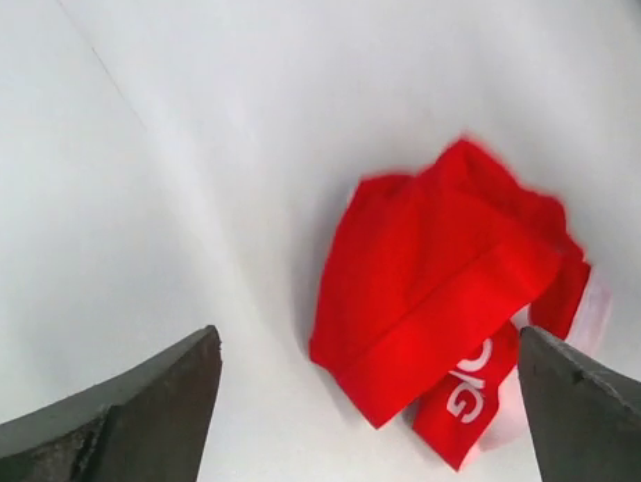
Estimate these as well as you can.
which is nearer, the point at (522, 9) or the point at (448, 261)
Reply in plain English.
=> The point at (448, 261).
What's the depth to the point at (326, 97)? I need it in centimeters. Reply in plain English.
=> Maybe 33.0 cm.
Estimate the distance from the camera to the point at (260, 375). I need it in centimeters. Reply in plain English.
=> The camera is 29.0 cm from the point at (260, 375).
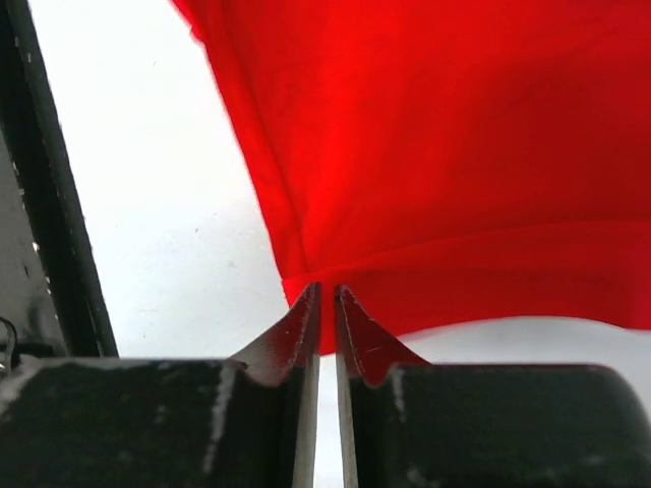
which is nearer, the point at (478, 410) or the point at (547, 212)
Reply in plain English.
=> The point at (478, 410).
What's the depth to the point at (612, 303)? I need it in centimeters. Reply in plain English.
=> Maybe 16.3 cm.
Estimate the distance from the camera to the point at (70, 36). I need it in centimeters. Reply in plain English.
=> The camera is 18.7 cm from the point at (70, 36).
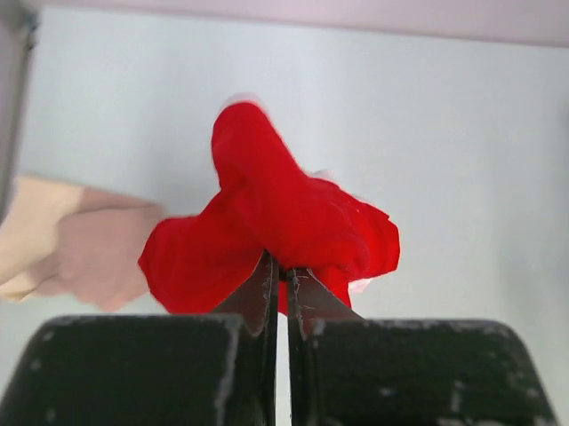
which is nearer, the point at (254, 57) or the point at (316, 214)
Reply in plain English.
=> The point at (316, 214).
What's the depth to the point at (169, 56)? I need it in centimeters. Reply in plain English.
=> Maybe 48.0 cm.
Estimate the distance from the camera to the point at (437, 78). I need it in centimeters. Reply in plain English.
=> The camera is 54.2 cm from the point at (437, 78).
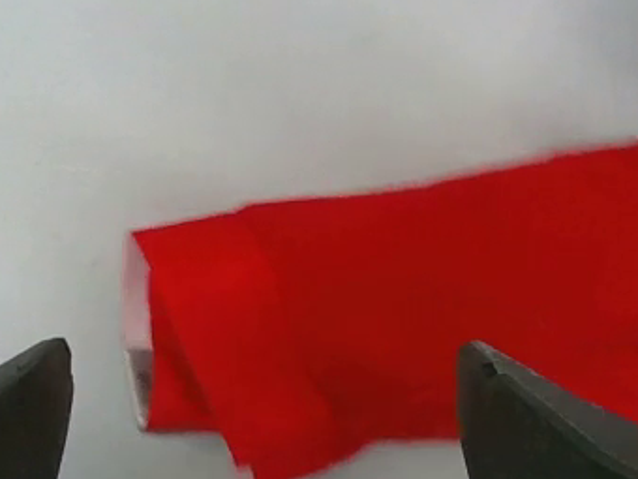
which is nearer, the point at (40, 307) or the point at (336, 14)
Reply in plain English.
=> The point at (40, 307).
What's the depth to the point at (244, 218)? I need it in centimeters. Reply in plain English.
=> Maybe 24.4 cm.
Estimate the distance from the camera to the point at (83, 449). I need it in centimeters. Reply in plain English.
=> The camera is 24.3 cm from the point at (83, 449).
